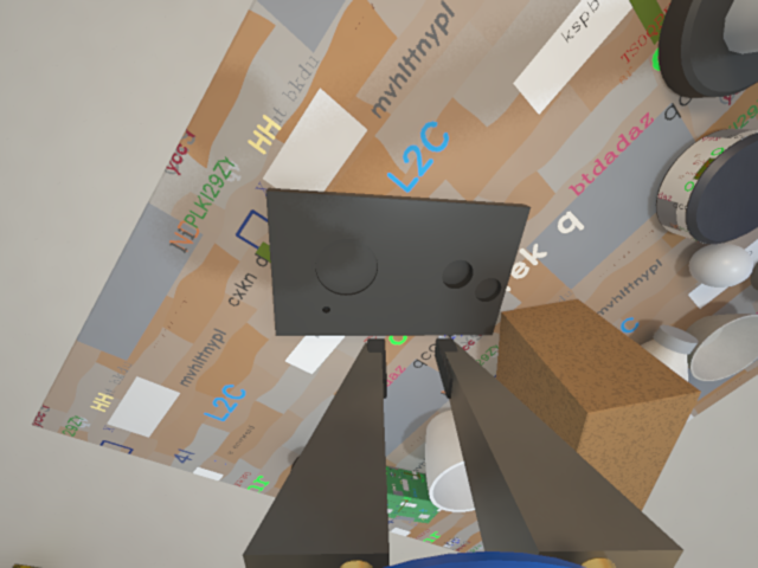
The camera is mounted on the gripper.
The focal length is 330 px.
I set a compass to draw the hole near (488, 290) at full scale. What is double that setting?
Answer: 24 millimeters
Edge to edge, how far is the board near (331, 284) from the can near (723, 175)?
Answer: 114 millimeters
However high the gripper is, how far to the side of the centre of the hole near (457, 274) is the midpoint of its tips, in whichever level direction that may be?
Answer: 78 millimeters
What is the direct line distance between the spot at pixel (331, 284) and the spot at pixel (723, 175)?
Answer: 300 millimeters
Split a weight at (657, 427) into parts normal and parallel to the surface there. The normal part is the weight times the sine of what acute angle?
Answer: 90 deg
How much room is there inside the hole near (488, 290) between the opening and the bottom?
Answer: 7 millimeters
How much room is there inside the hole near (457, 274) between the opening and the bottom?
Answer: 9 millimeters
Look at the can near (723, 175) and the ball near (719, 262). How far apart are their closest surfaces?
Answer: 13 millimeters
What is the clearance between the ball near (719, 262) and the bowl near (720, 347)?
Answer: 45 millimeters
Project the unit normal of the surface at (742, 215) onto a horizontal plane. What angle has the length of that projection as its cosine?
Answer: 90 deg
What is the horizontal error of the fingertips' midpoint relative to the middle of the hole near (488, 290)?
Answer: 112 millimeters
